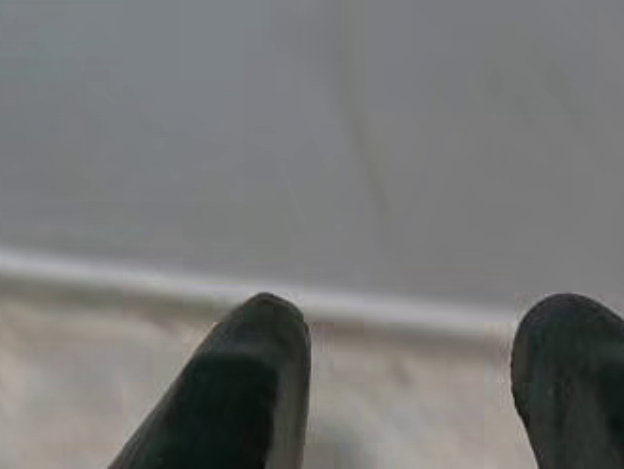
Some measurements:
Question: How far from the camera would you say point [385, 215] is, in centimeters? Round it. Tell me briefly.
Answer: The distance between the lens and point [385, 215] is 49 centimeters.

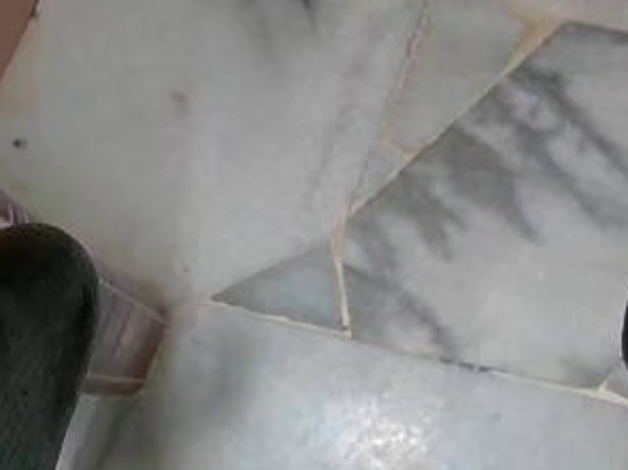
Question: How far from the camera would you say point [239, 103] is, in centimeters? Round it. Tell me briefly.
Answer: The distance between the lens and point [239, 103] is 72 centimeters.

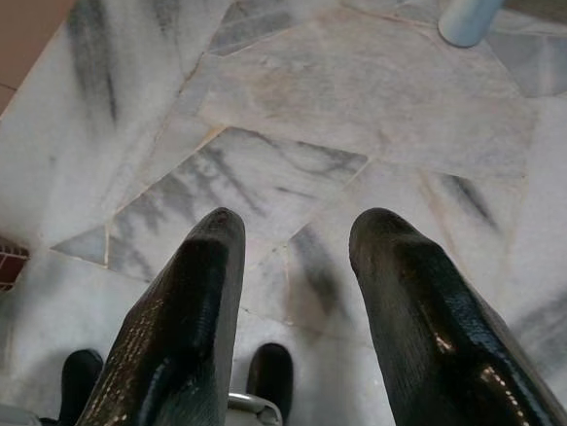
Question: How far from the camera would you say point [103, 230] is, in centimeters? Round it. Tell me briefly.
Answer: The distance between the lens and point [103, 230] is 68 centimeters.

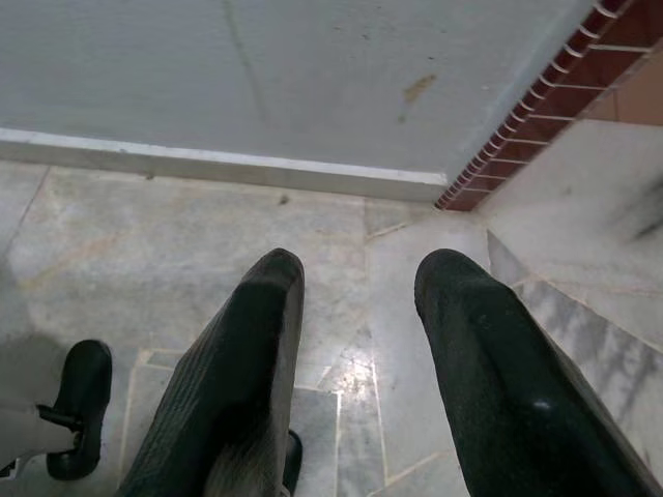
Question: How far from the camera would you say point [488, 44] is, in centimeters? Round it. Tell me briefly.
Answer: The distance between the lens and point [488, 44] is 38 centimeters.

